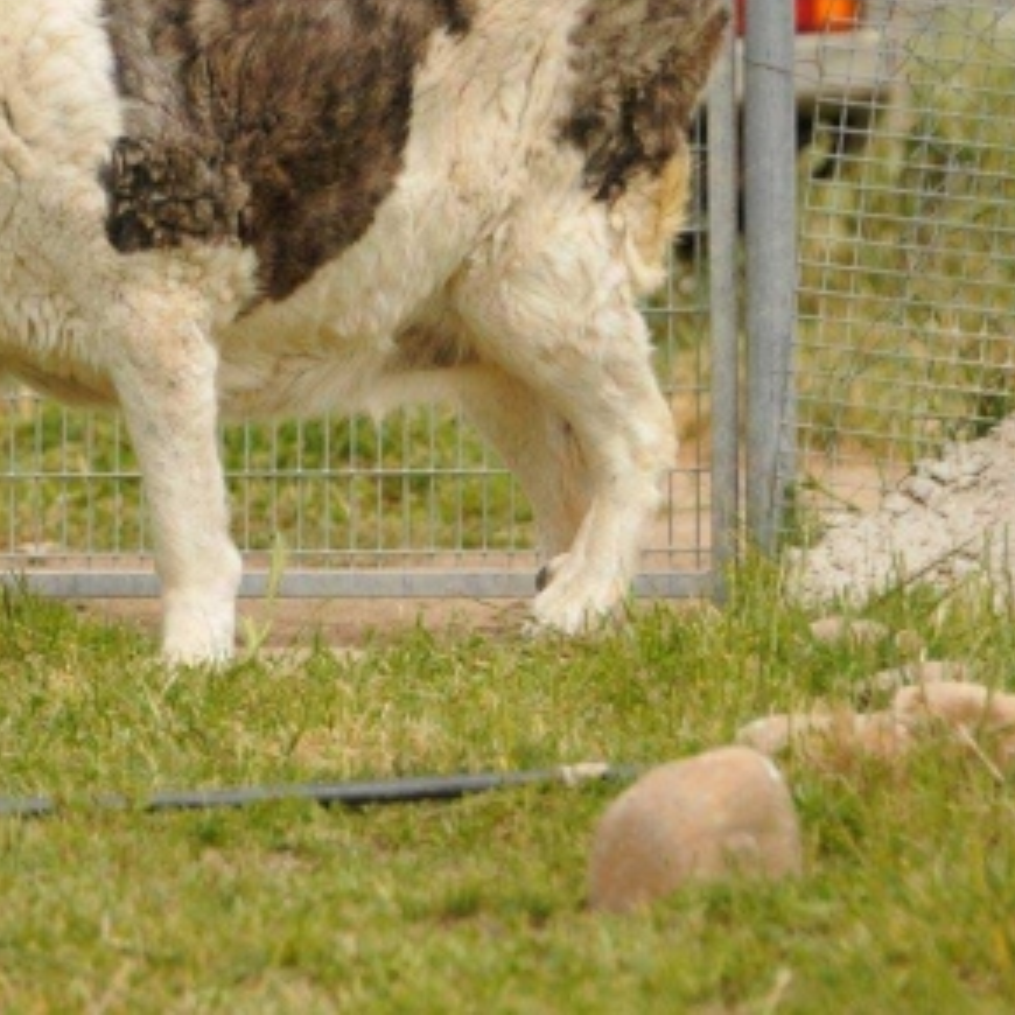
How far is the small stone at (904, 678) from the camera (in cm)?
895.2
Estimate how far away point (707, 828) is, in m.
7.092
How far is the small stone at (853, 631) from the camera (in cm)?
976.3
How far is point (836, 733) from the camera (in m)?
7.880
